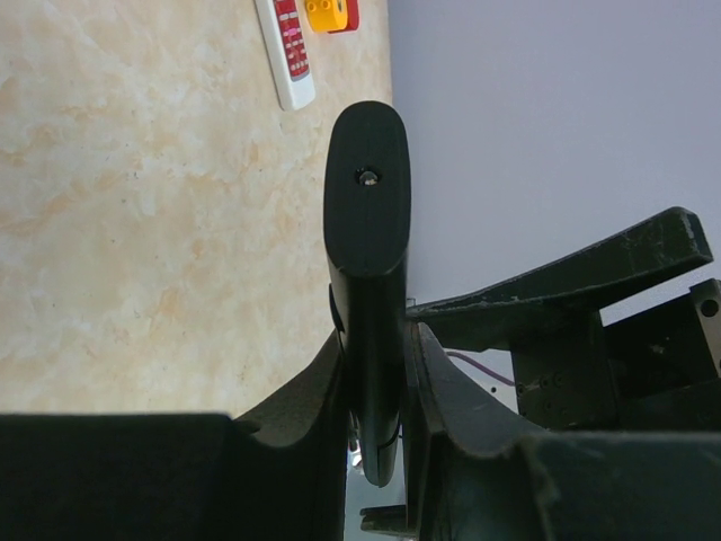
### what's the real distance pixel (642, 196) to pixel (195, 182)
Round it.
Just about 69 centimeters.

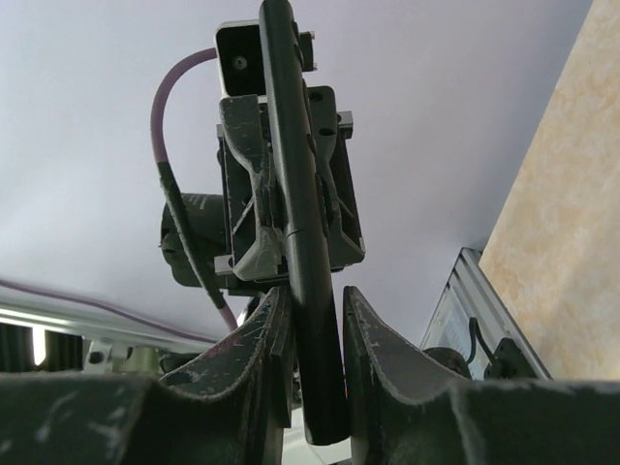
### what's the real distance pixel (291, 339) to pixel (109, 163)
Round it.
Just about 61 centimeters.

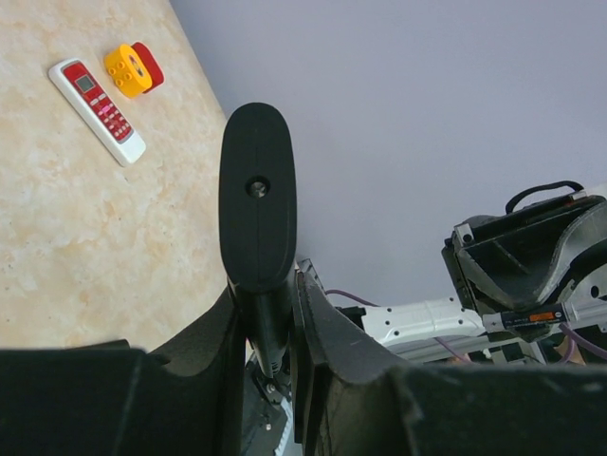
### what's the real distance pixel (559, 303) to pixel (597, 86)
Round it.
Just about 67 centimeters.

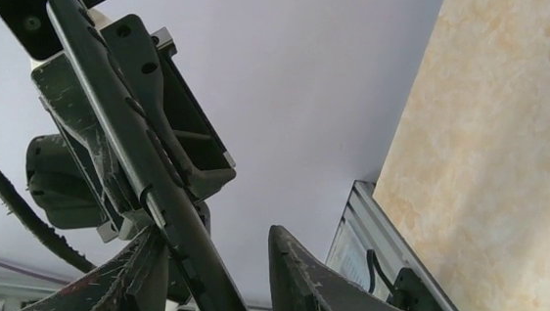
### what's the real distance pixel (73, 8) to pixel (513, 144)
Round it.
Just about 40 centimeters.

